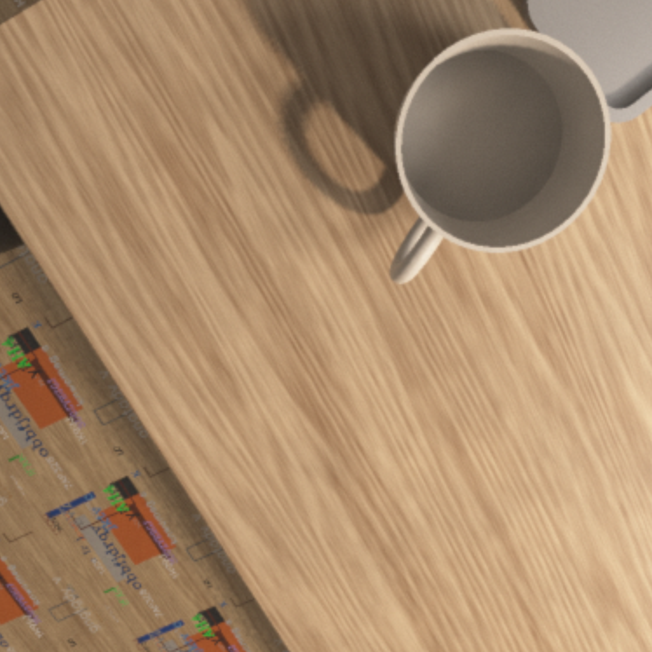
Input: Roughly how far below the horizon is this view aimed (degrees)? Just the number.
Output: 74
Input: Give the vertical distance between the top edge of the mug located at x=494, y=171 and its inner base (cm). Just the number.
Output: 8.3
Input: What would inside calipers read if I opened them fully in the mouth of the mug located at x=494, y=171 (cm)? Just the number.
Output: 9.2
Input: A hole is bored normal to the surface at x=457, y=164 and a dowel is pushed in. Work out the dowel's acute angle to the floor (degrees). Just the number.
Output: 90
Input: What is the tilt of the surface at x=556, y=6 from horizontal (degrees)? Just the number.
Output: 0
